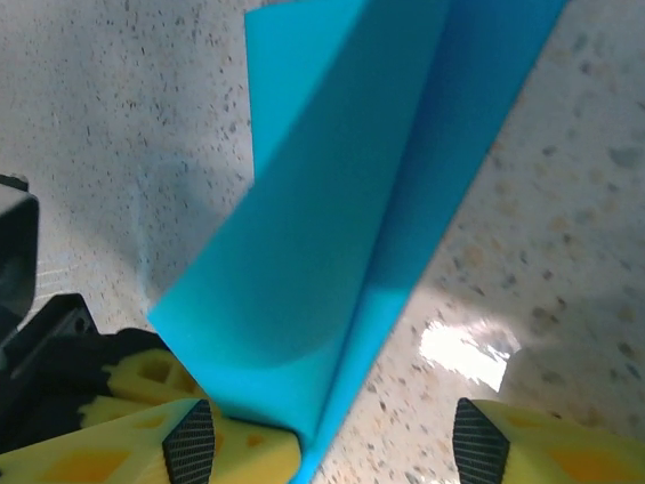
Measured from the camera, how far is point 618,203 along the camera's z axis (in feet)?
0.239

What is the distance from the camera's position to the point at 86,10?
216 mm

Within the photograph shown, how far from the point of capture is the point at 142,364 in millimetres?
143

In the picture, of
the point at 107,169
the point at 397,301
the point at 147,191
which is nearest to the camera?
the point at 397,301

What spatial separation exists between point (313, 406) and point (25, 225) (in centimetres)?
9.5

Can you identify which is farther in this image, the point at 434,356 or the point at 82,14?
the point at 82,14

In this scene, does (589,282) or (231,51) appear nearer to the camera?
(589,282)

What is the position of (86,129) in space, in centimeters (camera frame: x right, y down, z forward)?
(-13.0, -6.2, 24.8)

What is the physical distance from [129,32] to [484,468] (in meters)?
0.200

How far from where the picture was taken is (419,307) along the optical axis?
0.107 m

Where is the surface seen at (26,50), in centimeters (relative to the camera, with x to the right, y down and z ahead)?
(-19.7, -12.7, 30.1)

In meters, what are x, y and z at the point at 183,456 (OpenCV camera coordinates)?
(-0.024, 0.037, 0.076)

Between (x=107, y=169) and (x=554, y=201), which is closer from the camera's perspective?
(x=554, y=201)

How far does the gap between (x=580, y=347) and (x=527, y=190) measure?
0.031 m

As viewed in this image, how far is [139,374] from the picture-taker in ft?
0.459

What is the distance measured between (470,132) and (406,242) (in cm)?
2.9

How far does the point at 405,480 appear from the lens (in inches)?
4.77

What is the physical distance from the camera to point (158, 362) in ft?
0.480

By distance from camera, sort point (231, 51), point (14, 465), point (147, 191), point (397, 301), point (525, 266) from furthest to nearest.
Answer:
1. point (147, 191)
2. point (231, 51)
3. point (397, 301)
4. point (525, 266)
5. point (14, 465)

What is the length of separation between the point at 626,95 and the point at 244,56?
102 mm

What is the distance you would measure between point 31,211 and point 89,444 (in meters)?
0.081

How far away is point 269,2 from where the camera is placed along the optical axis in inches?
4.86

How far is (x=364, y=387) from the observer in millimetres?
126
